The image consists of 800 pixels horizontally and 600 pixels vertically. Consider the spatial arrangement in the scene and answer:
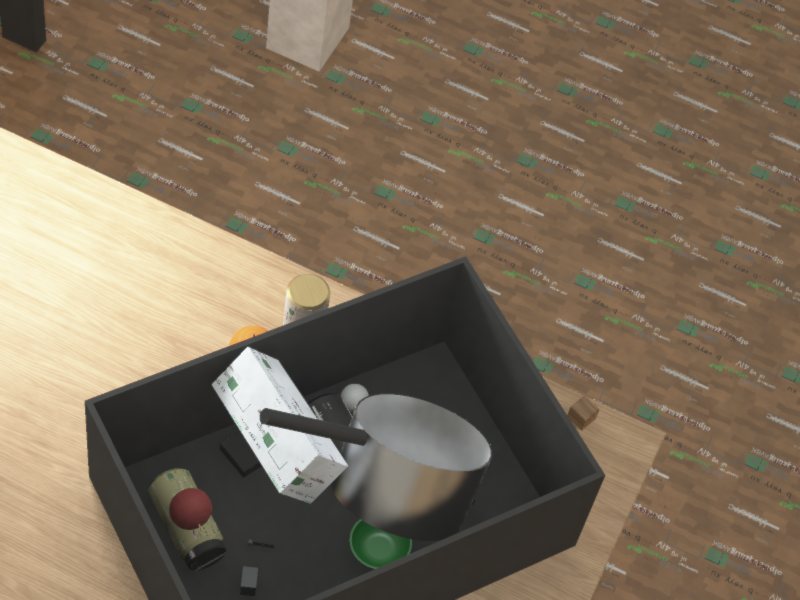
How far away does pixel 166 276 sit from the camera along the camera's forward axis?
293.5 cm

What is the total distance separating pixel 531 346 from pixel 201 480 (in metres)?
1.403

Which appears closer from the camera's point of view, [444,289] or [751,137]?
[444,289]

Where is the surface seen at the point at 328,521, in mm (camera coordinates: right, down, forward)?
(-104, 323, 2727)

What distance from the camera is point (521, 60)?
4.458 metres

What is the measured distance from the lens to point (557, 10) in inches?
179.54

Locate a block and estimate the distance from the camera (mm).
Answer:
(240, 454), 2750 mm

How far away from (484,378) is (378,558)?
0.326 meters

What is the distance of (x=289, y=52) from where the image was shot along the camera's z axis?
4.359 meters

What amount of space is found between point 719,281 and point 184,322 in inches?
64.81

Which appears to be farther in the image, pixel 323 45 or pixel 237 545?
pixel 323 45

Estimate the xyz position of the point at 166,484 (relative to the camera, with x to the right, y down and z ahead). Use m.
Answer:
(-0.333, 0.263, 2.661)

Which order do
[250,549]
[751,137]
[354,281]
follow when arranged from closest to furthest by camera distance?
[250,549] < [354,281] < [751,137]

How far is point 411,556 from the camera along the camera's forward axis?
247.0cm

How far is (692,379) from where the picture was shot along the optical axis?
157.84 inches

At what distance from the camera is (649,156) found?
433.8cm

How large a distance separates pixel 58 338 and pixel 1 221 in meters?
0.239

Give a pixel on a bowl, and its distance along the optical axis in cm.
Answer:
[377,545], 271.0 cm

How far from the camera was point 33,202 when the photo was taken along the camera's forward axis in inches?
117.53
